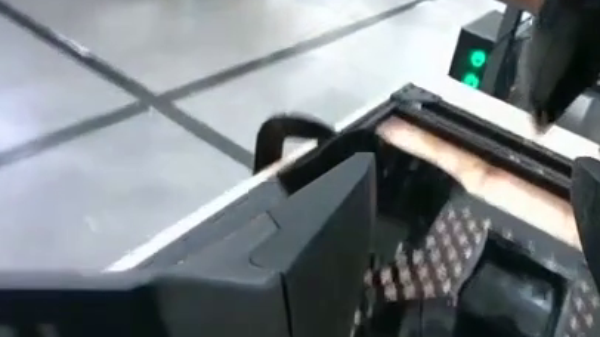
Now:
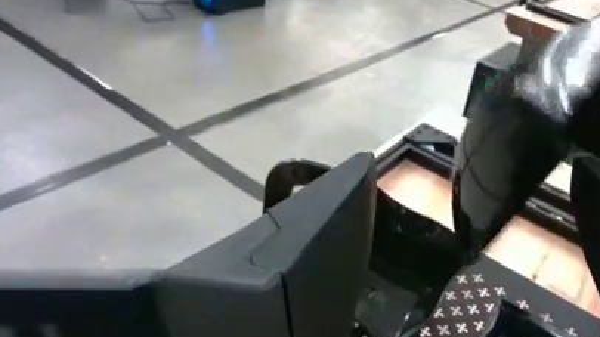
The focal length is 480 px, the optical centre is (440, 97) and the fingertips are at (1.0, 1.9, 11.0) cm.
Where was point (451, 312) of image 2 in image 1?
[442, 242]
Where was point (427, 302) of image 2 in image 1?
[420, 231]
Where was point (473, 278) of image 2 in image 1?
[462, 212]
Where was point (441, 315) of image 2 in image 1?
[433, 243]
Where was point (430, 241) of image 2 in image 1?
[419, 183]
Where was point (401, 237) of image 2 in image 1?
[390, 181]
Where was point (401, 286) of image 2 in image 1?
[394, 219]
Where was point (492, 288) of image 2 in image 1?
[480, 222]
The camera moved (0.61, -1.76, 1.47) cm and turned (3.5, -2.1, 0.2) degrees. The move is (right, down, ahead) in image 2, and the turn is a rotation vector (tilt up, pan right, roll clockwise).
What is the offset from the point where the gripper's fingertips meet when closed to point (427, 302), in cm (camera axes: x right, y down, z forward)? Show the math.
Match in image 1: (420, 231)
Lens distortion: small
Corrected for the turn = (420, 231) rotated by (-3.5, 2.1, -0.2) degrees = (438, 263)
Parallax in y = 263 − 302 = -39 px
Pixels from centre = 263 − 97 = 166 px
Depth = (focal length × move down − pixels from centre × move ahead) ÷ parallax = (480 × (-1.76) − 166 × 1.47) ÷ (-39) = (-844.8 − 244.02) ÷ (-39) = -1088.82 ÷ (-39) = 27.9 cm
Right of the camera = (x − centre x) × depth ÷ focal length = (427 − 440) × 27.9 ÷ 480 = -0.8 cm
Down from the camera = (y − centre y) × depth ÷ focal length = (302 − 97) × 27.9 ÷ 480 = 11.9 cm
From the fingertips = (right, down, depth) − fingertips = (-0.8, 11.9, 27.9) − (1.0, 1.9, 11.0) = (-1.8, 10.0, 16.9) cm
Between the fingers? no
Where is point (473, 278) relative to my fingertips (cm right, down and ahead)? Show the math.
Match in image 1: (462, 212)
Lens distortion: small
Corrected for the turn = (462, 212) rotated by (-3.5, 2.1, -0.2) degrees = (481, 244)
Parallax in y = 244 − 278 = -34 px
Pixels from centre = 244 − 97 = 147 px
Depth = (focal length × move down − pixels from centre × move ahead) ÷ parallax = (480 × (-1.76) − 147 × 1.47) ÷ (-34) = (-844.8 − 216.09) ÷ (-34) = -1060.89 ÷ (-34) = 31.2 cm
Right of the camera = (x − centre x) × depth ÷ focal length = (473 − 440) × 31.2 ÷ 480 = 2.1 cm
Down from the camera = (y − centre y) × depth ÷ focal length = (278 − 97) × 31.2 ÷ 480 = 11.8 cm
From the fingertips = (right, down, depth) − fingertips = (2.1, 11.8, 31.2) − (1.0, 1.9, 11.0) = (1.1, 9.9, 20.2) cm
Between the fingers? no
